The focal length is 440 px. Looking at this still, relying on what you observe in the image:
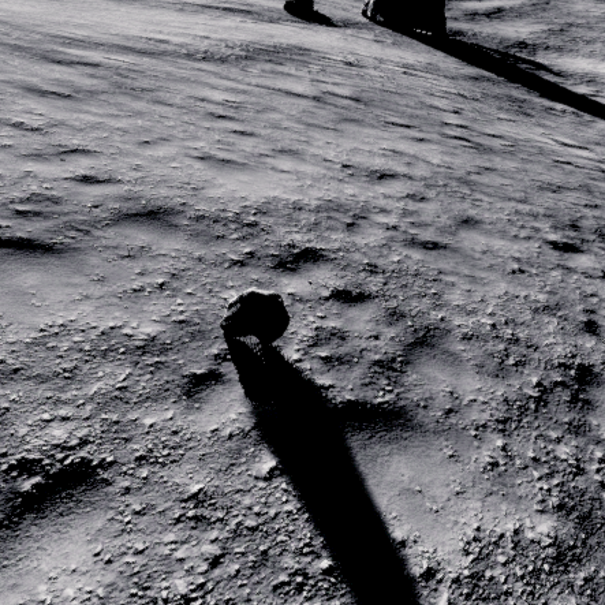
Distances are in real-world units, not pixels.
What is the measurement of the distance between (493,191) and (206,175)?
6848 mm

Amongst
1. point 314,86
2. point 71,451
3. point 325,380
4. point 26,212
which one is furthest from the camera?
point 314,86

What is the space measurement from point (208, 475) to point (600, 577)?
3357 mm

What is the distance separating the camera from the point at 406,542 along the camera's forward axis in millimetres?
3428

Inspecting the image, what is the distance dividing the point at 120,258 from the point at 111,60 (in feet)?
32.4

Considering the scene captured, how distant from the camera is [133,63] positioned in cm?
1275

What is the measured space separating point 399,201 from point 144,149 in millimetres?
4847

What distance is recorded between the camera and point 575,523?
3856mm

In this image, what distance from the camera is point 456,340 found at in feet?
18.3

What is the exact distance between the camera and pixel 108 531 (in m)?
3.12

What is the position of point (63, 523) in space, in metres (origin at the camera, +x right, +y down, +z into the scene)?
(-1.56, 1.45, 3.11)

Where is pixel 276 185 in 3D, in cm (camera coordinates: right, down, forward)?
(-44, -216, 800)

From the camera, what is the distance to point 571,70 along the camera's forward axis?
38219mm

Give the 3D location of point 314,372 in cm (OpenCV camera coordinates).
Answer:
(15, 73, 468)

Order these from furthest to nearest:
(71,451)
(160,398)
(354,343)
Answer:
(354,343) → (160,398) → (71,451)

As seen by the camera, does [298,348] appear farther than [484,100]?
No

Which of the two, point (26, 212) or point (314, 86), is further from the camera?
point (314, 86)

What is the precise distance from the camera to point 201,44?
59.8ft

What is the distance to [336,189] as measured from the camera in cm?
845

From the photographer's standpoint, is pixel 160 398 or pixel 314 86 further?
pixel 314 86

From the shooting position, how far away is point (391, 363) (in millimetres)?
5042

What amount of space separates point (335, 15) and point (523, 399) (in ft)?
148

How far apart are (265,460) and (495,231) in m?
6.87
